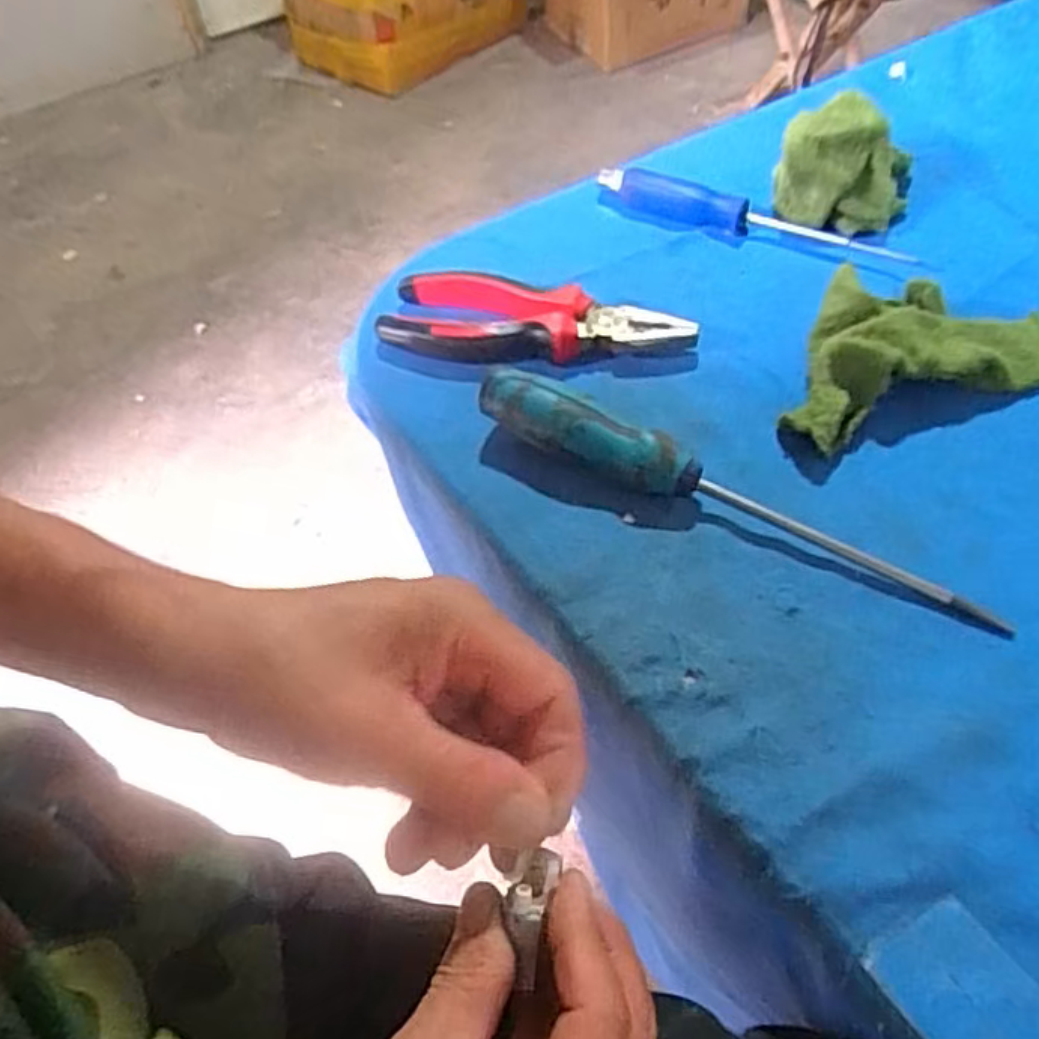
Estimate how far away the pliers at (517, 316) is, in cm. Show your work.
Opposite edges: (399, 304), (697, 343)
Physical span across the view ~ 15.6 cm
Span in pixels = sqrt((697 - 399)**2 + (343 - 304)**2) = 301 px
Focal length ~ 880 px
Depth = focal length * physical span / span in pixels = 880 * 15.6 / 301 = 45.6 cm
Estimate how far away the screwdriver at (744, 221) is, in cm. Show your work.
Opposite edges: (597, 182), (911, 270)
Physical span across the view ~ 18.7 cm
Span in pixels = sqrt((911 - 597)**2 + (270 - 182)**2) = 326 px
Depth = focal length * physical span / span in pixels = 880 * 18.7 / 326 = 50.5 cm
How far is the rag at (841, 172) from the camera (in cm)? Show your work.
Opposite edges: (848, 89), (848, 237)
Physical span across the view ~ 8.4 cm
Span in pixels = 237 - 89 = 148 px
Depth = focal length * physical span / span in pixels = 880 * 8.4 / 148 = 49.9 cm
